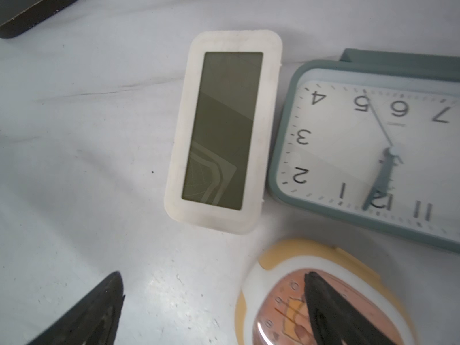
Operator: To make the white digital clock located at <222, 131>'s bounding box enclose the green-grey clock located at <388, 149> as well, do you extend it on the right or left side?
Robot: right
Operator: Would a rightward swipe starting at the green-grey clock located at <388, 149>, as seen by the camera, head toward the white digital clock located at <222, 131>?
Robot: no
